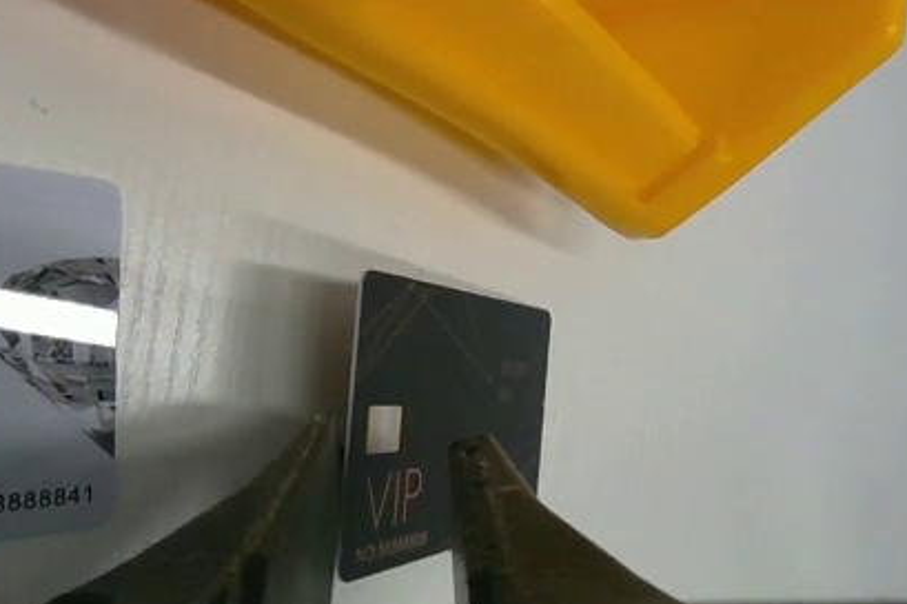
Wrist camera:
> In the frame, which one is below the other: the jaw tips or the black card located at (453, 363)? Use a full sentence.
In the frame, the jaw tips are below the black card located at (453, 363).
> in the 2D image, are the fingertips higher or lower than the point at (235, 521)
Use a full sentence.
In the 2D image, the fingertips appear higher than the point at (235, 521).
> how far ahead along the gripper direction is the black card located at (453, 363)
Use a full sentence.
The forward distance from the fingertips along the gripper's pointing direction to the black card located at (453, 363) is 2.7 cm.
